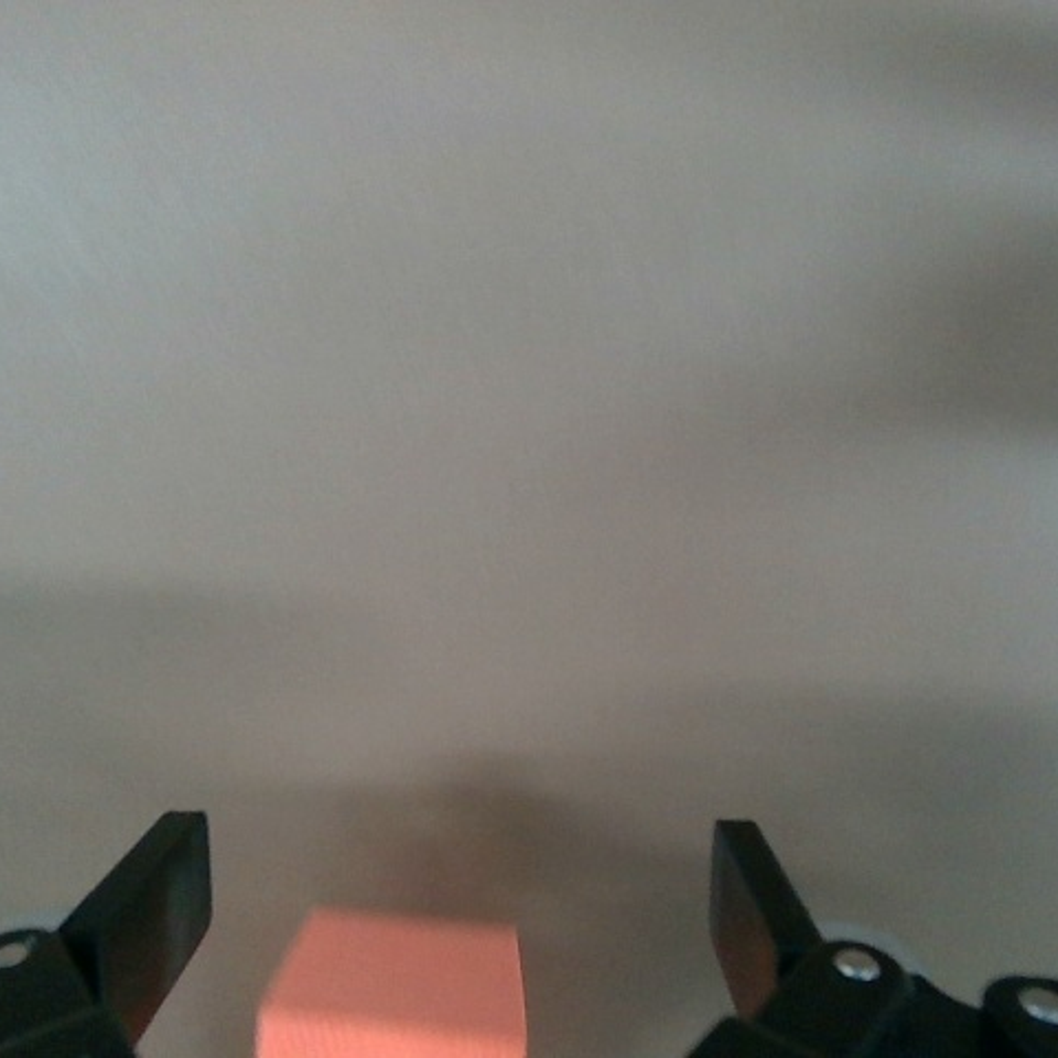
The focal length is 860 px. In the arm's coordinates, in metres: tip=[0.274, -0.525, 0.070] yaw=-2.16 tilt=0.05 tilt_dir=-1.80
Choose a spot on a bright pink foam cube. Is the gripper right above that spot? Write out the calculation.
Bright pink foam cube: at (369, 986)
Where the gripper would land: (466, 742)
Offset right in the image ≈ -0.024 m
Offset up in the image ≈ -0.050 m
Image right, in the arm's axes = (cos(yaw), sin(yaw)) = (cos(-2.16), sin(-2.16)) = (-0.556, -0.831)
Image up, in the arm's axes = (-sin(yaw), cos(yaw)) = (0.831, -0.556)
Move = offset right * image right + offset up * image up = -0.024 * (-0.556, -0.831) + (-0.050) * (0.831, -0.556) = (-0.028, 0.048) m
Goal = tip + move = (0.274, -0.525) + (-0.028, 0.048) = (0.246, -0.477) m
Length of the move = sqrt((-0.028)^2 + 0.048^2) = 0.056 m
Lined up (within 0.02 m)? 0.056 >= 0.02, so no
